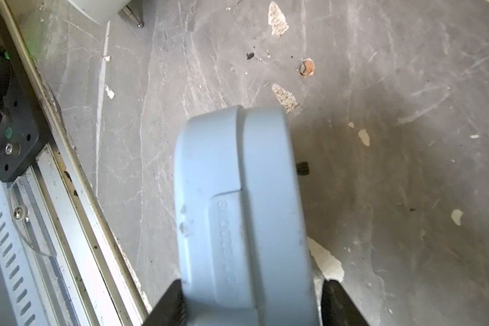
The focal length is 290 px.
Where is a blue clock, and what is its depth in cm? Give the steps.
Position in the image: (243, 211)
Edge pixels: (178, 254), (304, 240)
Apparent size = √((304 - 178)² + (254 - 240)²) = 127 px
Actual size ≈ 3.7 cm
Distance = focal length · actual size / apparent size = 290 · 3.7 / 127 = 8.4 cm
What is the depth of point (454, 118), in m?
0.142
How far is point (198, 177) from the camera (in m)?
0.087
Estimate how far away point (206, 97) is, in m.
0.201
